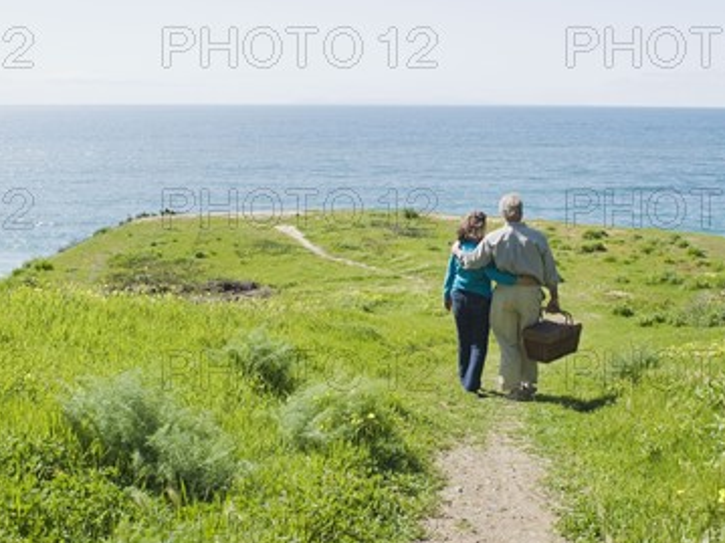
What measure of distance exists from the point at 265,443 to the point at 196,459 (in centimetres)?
152

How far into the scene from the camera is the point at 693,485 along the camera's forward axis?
805 centimetres

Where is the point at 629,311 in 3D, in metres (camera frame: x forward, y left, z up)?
(34.02, -10.46, -1.59)

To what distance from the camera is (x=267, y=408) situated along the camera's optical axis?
1079cm

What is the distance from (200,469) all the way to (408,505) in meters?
2.11

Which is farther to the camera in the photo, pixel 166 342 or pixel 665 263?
pixel 665 263

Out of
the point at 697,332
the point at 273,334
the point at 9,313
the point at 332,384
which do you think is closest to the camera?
the point at 332,384

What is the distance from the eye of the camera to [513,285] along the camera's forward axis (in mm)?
13738

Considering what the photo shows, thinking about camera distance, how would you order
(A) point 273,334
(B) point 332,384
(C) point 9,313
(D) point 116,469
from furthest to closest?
(A) point 273,334 > (C) point 9,313 > (B) point 332,384 > (D) point 116,469

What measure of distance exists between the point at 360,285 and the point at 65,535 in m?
44.5

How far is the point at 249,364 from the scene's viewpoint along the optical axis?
1242 centimetres

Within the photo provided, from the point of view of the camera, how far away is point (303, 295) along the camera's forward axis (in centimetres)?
4735

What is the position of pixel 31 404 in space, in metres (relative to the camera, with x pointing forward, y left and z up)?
(8.31, 3.18, -1.28)

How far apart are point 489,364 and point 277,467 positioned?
38.4 feet

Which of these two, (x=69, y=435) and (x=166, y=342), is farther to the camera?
(x=166, y=342)

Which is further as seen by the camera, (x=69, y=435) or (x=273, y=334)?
(x=273, y=334)

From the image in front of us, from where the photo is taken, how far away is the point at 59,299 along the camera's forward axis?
15.4m

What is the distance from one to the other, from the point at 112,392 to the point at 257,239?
209 ft

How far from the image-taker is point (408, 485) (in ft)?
29.4

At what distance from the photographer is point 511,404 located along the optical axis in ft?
45.3

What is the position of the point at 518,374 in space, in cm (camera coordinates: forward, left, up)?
(1430, -256, -170)

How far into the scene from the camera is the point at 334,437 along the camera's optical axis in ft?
30.1

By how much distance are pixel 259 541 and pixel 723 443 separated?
205 inches
